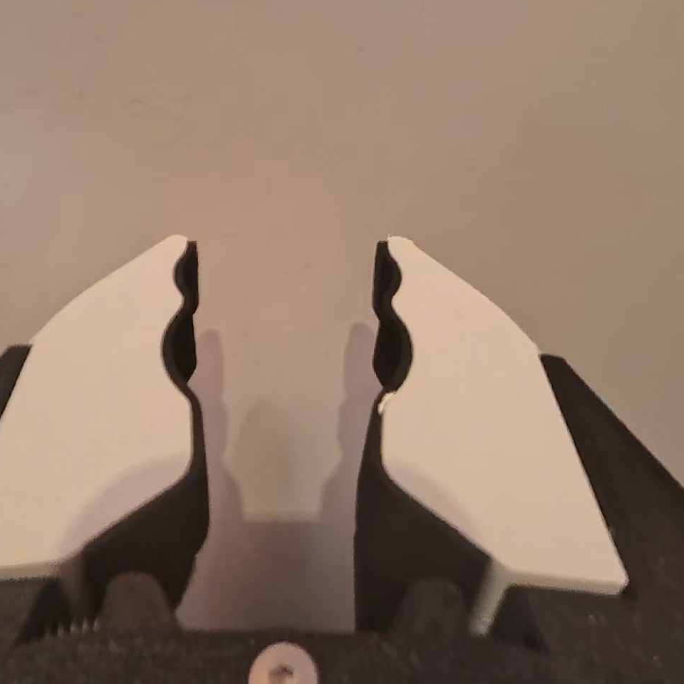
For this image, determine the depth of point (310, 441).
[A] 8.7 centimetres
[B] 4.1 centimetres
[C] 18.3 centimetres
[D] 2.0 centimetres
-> [C] 18.3 centimetres
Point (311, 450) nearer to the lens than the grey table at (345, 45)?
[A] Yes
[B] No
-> [A] Yes
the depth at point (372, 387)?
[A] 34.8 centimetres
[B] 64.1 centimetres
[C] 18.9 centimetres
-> [C] 18.9 centimetres
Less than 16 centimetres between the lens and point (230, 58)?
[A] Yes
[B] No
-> [B] No
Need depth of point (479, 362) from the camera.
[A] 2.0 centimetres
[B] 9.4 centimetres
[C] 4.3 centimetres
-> [B] 9.4 centimetres
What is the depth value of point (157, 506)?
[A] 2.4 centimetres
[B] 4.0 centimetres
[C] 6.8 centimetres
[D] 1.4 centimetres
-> [C] 6.8 centimetres
